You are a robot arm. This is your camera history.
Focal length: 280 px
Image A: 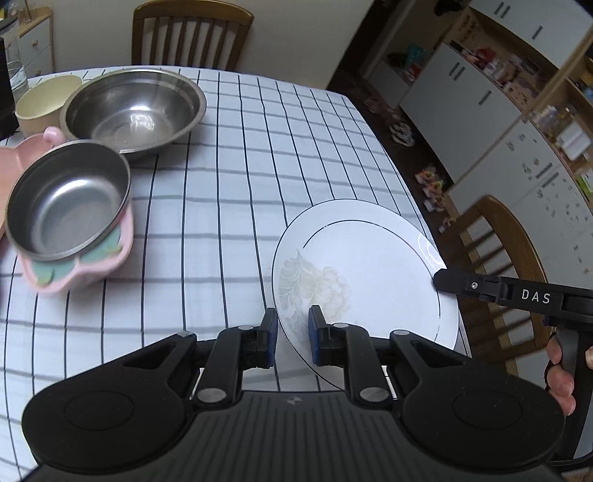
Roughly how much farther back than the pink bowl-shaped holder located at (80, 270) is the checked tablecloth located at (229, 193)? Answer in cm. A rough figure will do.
Approx. 16 centimetres
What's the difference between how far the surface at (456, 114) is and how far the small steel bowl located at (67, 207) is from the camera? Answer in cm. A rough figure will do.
Approx. 148 centimetres
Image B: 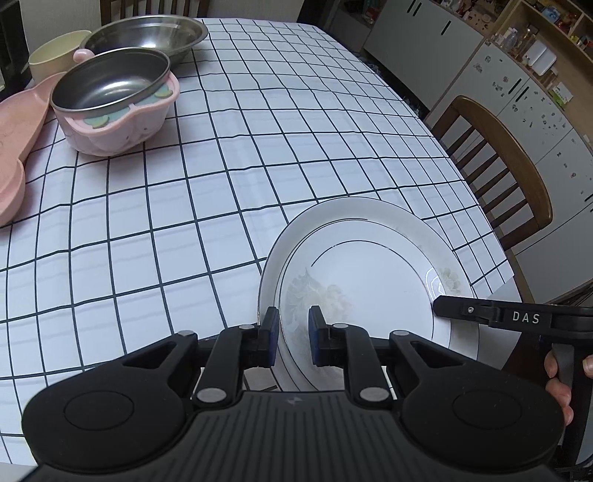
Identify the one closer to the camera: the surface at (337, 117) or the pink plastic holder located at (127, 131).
The pink plastic holder located at (127, 131)
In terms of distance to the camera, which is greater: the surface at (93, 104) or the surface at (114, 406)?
The surface at (93, 104)
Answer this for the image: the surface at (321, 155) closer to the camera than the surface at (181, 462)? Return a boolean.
False
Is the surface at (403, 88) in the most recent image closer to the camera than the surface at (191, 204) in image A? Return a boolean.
False
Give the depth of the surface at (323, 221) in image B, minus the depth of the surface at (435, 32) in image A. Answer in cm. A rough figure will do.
-169 centimetres
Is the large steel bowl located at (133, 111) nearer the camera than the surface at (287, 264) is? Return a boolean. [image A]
False
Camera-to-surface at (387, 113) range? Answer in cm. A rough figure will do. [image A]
Approx. 224 centimetres
